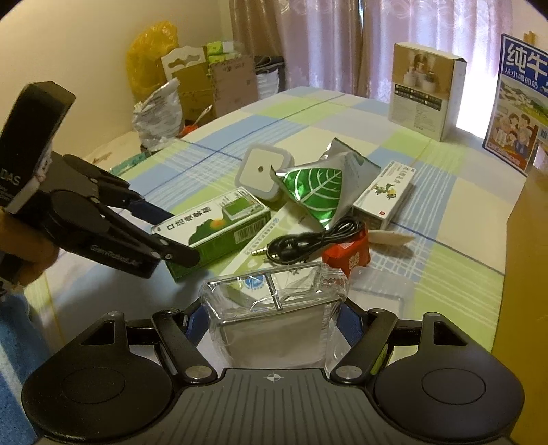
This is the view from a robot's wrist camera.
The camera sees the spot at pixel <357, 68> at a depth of 114.2 cm.
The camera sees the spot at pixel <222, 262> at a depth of 24.3 cm.
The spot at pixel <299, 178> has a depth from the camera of 24.3 cm.
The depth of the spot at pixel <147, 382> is 5.0 cm.
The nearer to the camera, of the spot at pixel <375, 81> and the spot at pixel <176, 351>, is the spot at pixel <176, 351>.
